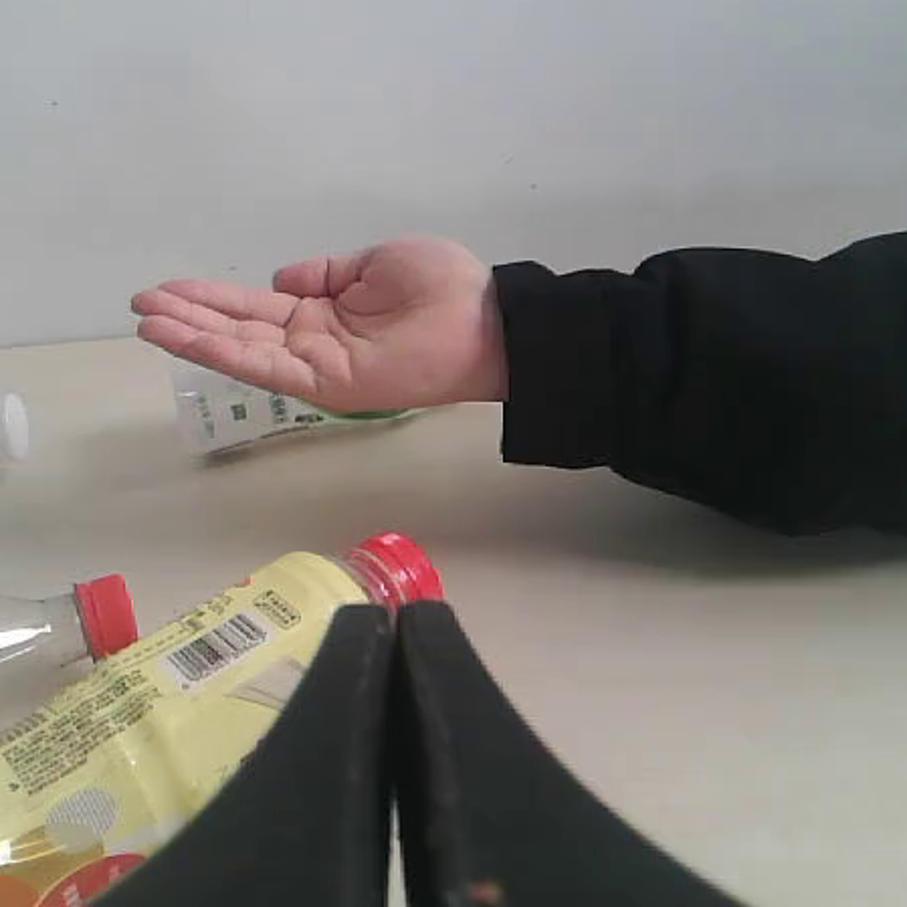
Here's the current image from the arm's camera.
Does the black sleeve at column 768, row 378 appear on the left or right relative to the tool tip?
Relative to the end effector, the black sleeve at column 768, row 378 falls on the right.
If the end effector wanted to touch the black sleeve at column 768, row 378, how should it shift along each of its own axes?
In the end effector's own frame, reaching the black sleeve at column 768, row 378 takes a move of 136 mm right, 41 mm down and 226 mm forward.
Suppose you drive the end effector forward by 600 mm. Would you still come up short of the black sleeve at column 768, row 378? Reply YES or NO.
NO.
